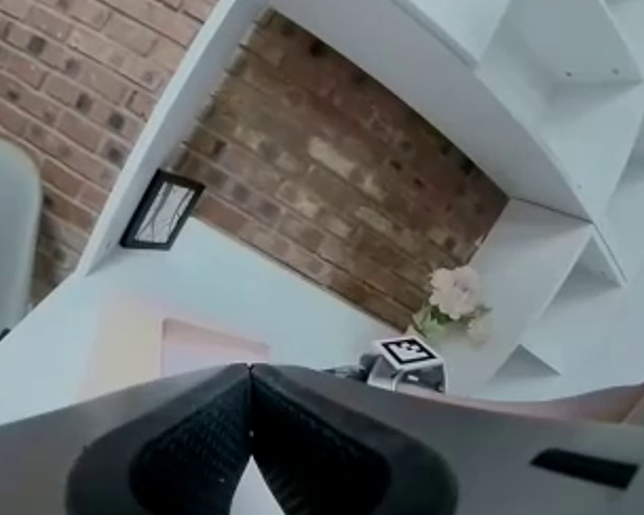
I'd like the distance from the camera to the spot at 490,389.
A. 185.3 cm
B. 84.3 cm
C. 17.5 cm
D. 38.4 cm
Answer: B. 84.3 cm
So is the spot at 32,66 further from the camera than 25 cm, would you say?
A. No
B. Yes
Answer: B. Yes
Guess how far the spot at 74,72 is from the lens.
A. 46.3 cm
B. 30.0 cm
Answer: A. 46.3 cm
closer one? the spot at 93,201 / the spot at 117,421
A. the spot at 93,201
B. the spot at 117,421
Answer: B. the spot at 117,421
What is the distance between the camera and the spot at 298,323?
A. 128.8 cm
B. 69.8 cm
Answer: B. 69.8 cm
How far is the spot at 7,159 from the spot at 32,66?
A. 23.4 cm
B. 14.8 cm
C. 9.4 cm
D. 37.1 cm
Answer: A. 23.4 cm
How far into the scene is the spot at 7,159, counting from the camera?
A. 40.0 cm
B. 72.2 cm
Answer: A. 40.0 cm
How far do you reckon the spot at 490,389 is from the spot at 93,201?
A. 61.0 cm
B. 110.7 cm
Answer: B. 110.7 cm
